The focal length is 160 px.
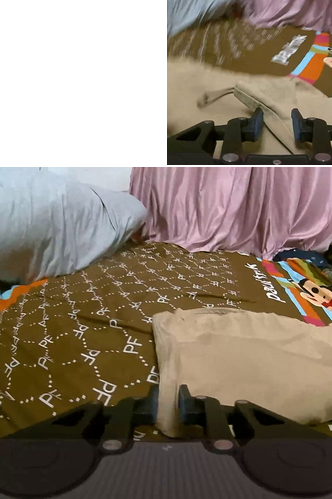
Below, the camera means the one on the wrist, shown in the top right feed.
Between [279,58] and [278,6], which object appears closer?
[279,58]

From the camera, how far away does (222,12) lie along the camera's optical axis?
116.9cm

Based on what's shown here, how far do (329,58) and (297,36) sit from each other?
1.039 feet

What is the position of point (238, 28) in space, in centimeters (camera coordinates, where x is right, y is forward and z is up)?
(-7.7, 94.6, 33.2)

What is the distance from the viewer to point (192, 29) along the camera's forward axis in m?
0.937

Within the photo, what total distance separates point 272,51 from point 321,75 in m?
0.250

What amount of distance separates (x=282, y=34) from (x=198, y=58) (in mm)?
519

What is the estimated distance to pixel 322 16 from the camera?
111.1 cm

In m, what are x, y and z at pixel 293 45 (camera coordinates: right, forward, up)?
(0.213, 0.732, 0.180)

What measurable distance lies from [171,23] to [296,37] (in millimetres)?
781

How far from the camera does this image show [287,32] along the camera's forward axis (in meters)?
0.923

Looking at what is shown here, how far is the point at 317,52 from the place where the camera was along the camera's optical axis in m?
0.671

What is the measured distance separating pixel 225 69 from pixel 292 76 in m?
0.220

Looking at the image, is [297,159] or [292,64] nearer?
[297,159]

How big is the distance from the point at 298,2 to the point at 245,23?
1.462ft

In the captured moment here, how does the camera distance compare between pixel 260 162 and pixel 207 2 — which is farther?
pixel 207 2

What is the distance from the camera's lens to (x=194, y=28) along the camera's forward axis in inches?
37.47

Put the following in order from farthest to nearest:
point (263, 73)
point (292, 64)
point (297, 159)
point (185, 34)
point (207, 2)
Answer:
point (207, 2), point (185, 34), point (292, 64), point (263, 73), point (297, 159)

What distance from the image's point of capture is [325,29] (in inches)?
45.54

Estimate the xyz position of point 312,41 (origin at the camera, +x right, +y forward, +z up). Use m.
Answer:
(0.342, 0.801, 0.225)

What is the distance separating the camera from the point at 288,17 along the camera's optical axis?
3.507 ft

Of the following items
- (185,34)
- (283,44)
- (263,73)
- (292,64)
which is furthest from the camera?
(185,34)

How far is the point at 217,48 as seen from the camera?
67.3 centimetres
